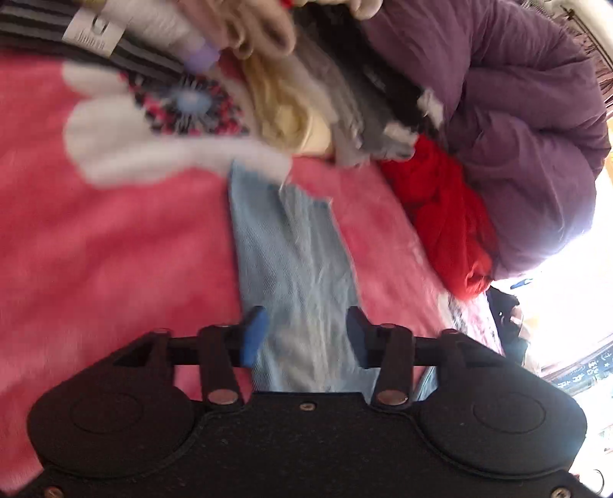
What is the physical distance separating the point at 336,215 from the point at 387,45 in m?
0.333

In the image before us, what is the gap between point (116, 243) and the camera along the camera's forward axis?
118 millimetres

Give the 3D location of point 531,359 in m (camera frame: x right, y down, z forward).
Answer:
(0.983, 0.496, 0.895)

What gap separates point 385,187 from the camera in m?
0.448

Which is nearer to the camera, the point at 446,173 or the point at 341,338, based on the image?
the point at 341,338

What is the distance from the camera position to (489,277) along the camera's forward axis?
0.591 m

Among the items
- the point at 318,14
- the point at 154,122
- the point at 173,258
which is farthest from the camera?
the point at 318,14

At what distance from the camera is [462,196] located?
0.478 meters

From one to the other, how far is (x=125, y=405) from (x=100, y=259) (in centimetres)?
8.6

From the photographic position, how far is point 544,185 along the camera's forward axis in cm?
37.8

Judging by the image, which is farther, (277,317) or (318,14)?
(318,14)

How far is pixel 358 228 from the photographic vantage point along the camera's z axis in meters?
0.313

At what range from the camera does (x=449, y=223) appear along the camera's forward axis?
460 mm

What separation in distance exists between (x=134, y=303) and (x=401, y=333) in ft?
0.382

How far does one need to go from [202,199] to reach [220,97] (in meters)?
0.123

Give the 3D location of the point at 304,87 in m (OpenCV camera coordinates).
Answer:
(-0.003, -0.163, 0.260)

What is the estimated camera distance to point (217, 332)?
0.094 meters

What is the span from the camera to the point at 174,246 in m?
0.143

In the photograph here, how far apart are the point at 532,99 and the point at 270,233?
0.612 metres

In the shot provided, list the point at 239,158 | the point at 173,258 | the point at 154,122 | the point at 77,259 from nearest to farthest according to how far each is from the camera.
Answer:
the point at 77,259
the point at 173,258
the point at 154,122
the point at 239,158

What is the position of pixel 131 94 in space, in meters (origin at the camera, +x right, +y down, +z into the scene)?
(-0.124, -0.107, 0.152)

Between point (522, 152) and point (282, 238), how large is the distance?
0.483m

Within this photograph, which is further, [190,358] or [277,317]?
[277,317]
